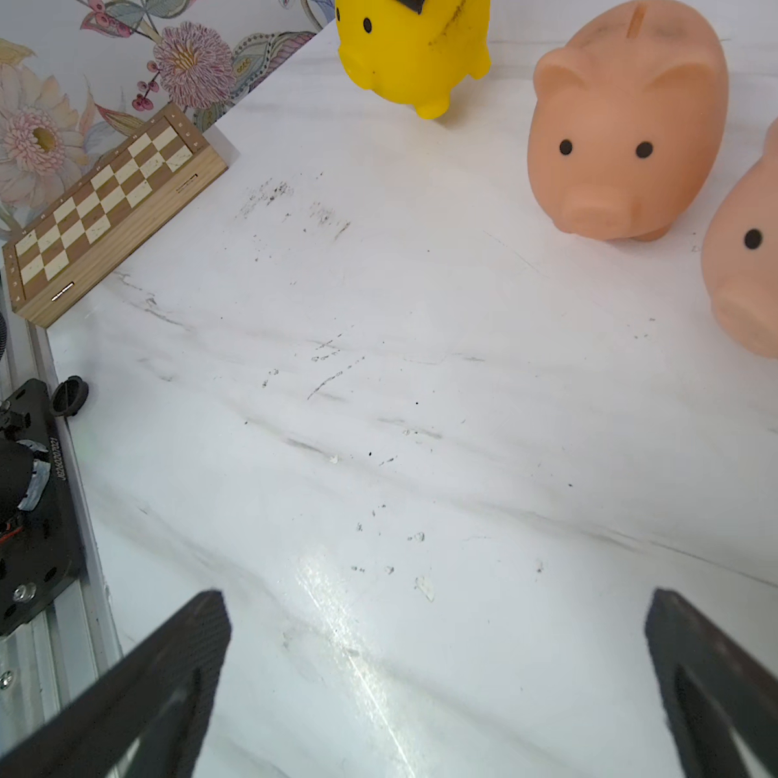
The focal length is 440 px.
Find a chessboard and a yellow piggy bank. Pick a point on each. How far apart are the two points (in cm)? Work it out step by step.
Chessboard: pixel (82, 236), depth ~ 42.5 cm
Yellow piggy bank: pixel (410, 44), depth ~ 28.5 cm
Offset in the image plane ~ 33.7 cm
Depth offset = 42.5 - 28.5 = 14.0 cm
Straight-line distance = sqrt(offset in the image plane**2 + depth offset**2) = sqrt(33.7**2 + 14.0**2) = 36.5 cm
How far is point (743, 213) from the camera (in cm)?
18.4
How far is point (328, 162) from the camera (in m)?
0.401
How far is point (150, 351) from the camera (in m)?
0.374
